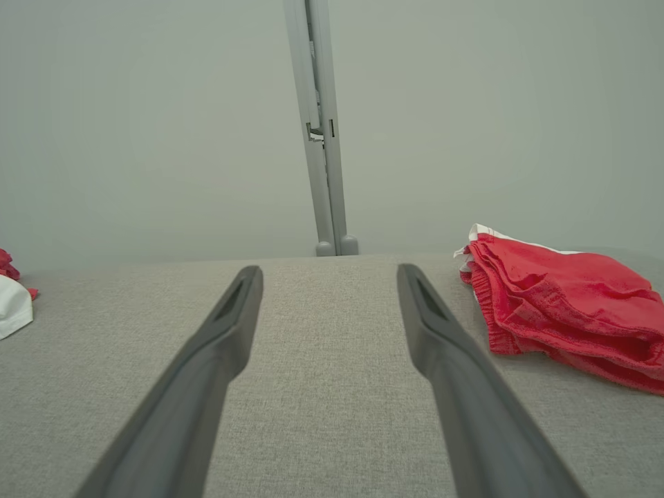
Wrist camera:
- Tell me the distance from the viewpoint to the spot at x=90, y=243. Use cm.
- 81.9 cm.
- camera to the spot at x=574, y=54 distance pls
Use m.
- 0.589 m.
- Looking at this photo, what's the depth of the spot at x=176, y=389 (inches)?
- 2.5 in.
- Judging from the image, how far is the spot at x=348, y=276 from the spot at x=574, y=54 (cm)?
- 57.9 cm.
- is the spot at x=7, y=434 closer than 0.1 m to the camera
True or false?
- False.
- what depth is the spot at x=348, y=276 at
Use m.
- 0.398 m.
